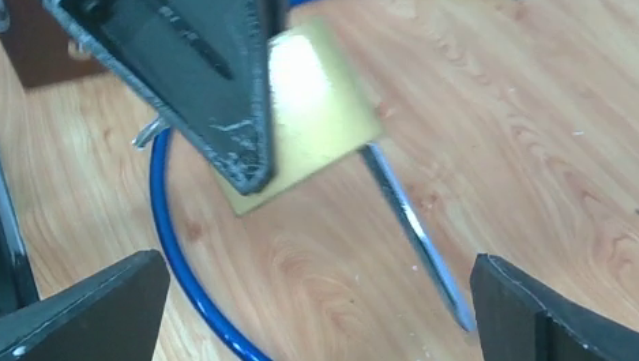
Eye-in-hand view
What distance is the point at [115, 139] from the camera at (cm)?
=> Around 48.9 centimetres
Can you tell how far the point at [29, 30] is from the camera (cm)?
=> Around 48.7 centimetres
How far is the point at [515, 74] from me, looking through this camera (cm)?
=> Around 49.1 centimetres
